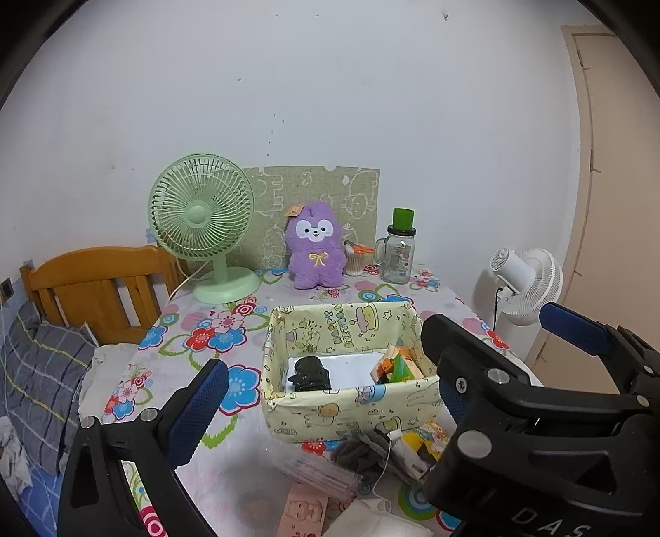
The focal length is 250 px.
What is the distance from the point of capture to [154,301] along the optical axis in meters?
0.656

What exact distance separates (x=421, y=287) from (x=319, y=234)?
0.939 feet

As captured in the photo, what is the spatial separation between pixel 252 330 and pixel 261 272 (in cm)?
26.5

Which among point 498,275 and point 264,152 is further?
point 498,275

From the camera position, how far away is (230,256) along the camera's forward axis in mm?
673

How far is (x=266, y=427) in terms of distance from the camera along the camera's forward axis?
10.63 inches

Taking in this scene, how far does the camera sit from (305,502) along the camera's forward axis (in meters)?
0.181

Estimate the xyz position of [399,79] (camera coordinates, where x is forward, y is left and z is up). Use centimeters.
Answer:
(51.5, -18.6, 58.5)

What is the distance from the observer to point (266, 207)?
2.081ft

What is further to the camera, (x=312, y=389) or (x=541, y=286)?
(x=541, y=286)

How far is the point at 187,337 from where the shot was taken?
1.359ft

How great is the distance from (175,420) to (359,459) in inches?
8.11

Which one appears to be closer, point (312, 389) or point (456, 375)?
point (456, 375)

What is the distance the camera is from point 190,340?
0.407 metres

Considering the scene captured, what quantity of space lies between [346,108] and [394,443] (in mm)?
709

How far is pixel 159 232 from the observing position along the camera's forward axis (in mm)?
405

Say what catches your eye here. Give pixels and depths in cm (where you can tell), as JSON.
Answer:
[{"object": "grey cloth", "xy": [363, 452], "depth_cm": 21.6}, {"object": "purple plush bunny", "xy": [316, 250], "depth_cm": 58.1}, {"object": "pale yellow cartoon-print box", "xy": [351, 409], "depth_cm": 22.0}, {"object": "orange-green packet", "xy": [397, 364], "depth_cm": 30.2}, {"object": "wooden headboard", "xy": [99, 285]}, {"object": "cotton-swab pot", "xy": [356, 260], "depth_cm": 65.1}]

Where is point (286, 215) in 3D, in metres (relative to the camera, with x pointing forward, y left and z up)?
(0.616, 0.117, 0.186)
